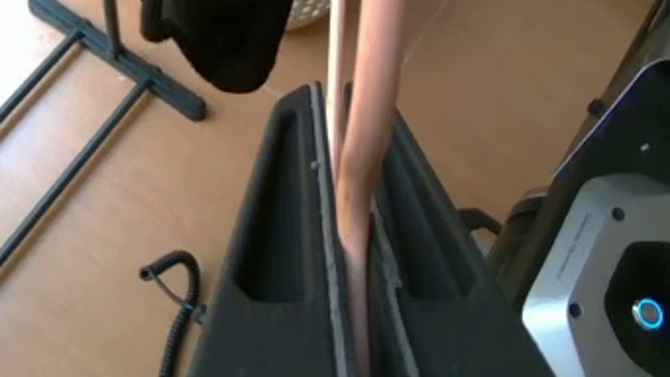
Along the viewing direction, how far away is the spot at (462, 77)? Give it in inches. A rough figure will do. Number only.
52
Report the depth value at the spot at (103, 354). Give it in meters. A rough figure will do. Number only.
1.00
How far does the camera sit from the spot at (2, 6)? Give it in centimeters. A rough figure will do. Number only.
113
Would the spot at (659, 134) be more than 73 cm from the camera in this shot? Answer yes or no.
no
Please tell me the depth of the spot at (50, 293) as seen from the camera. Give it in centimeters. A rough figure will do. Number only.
101
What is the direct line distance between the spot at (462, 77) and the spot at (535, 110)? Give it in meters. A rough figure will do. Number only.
0.16
